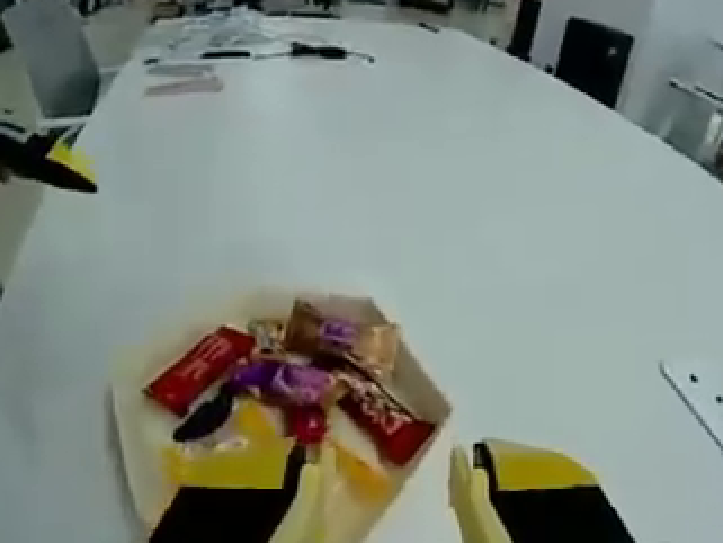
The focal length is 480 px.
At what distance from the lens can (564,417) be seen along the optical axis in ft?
1.072

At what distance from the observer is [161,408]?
29.1cm

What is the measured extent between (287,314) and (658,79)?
2.874 metres

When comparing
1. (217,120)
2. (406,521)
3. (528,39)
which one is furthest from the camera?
(528,39)

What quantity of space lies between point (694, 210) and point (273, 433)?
0.745 metres

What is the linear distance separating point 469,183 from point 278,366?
404 mm

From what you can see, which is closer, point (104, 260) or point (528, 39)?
point (104, 260)

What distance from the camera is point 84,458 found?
25.7 centimetres

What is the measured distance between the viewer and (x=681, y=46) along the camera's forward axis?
7.106 ft

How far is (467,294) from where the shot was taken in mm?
432

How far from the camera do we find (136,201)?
1.615 ft

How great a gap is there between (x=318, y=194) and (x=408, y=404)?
305mm

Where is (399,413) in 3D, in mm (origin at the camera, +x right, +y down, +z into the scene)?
(24, 93, 301)

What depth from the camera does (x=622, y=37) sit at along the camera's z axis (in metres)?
2.165

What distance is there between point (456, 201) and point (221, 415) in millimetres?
392

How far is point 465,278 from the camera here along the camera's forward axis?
1.479 feet

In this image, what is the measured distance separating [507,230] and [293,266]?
25.2cm

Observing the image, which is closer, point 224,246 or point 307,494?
point 307,494

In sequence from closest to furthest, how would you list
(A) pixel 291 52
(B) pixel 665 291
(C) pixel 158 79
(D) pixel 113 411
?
(D) pixel 113 411 → (B) pixel 665 291 → (C) pixel 158 79 → (A) pixel 291 52

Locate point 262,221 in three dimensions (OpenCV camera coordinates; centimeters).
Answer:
(-10.4, -5.1, 49.1)

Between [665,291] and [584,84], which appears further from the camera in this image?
[584,84]

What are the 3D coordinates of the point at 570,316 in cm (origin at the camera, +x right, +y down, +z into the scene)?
(19.7, 4.5, 41.9)

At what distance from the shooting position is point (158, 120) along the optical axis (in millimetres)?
677
